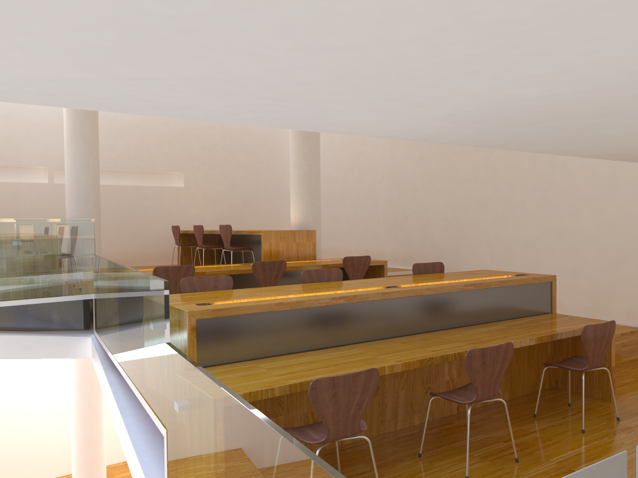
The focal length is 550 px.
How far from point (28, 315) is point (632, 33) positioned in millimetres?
5948

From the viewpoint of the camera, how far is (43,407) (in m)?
8.70

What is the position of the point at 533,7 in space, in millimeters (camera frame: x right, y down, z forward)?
(186, -202, 480)

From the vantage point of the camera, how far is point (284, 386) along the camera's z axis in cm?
262

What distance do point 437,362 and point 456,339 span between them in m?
0.49

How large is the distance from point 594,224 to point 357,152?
431 cm

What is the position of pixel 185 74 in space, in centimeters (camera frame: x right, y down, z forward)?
(-17, -20, 68)

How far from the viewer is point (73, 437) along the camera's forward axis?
730 cm

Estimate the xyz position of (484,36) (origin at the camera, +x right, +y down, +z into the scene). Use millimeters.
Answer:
(166, -203, 554)

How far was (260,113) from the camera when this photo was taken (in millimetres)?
923

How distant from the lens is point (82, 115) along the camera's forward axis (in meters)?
7.18

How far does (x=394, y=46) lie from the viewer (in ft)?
1.91

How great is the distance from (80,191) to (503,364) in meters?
5.97

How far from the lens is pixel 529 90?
78cm

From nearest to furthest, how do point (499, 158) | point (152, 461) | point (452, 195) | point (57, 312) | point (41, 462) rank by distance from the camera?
point (152, 461) < point (57, 312) < point (499, 158) < point (452, 195) < point (41, 462)

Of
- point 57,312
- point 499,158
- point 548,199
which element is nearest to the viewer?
point 57,312

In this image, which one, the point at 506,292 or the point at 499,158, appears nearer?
the point at 506,292

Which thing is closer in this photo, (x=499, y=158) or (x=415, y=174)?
(x=499, y=158)

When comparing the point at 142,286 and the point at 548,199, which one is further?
the point at 548,199

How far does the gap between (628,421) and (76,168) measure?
663cm

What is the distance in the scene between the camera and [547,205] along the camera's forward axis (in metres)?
6.25

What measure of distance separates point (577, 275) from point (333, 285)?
3.31m

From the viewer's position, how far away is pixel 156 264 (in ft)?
31.6
